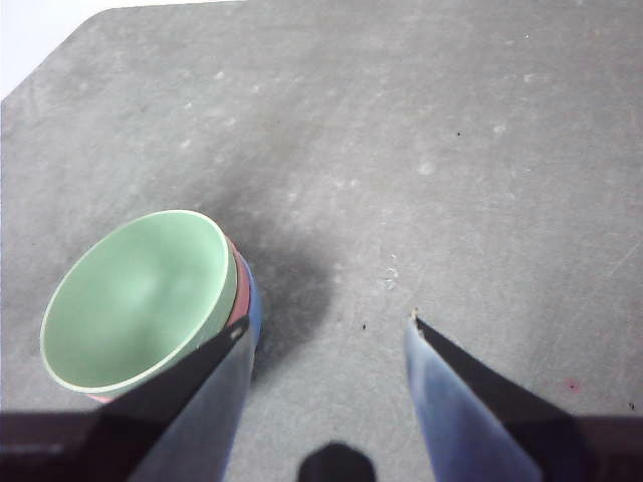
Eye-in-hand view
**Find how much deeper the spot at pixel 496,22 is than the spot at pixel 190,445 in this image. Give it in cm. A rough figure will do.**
48 centimeters

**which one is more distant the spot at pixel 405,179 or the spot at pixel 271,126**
the spot at pixel 271,126

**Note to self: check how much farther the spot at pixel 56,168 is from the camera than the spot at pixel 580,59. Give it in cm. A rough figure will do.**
12 centimeters

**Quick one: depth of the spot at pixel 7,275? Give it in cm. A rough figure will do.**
52 centimeters

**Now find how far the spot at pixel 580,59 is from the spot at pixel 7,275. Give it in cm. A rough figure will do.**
68 centimeters

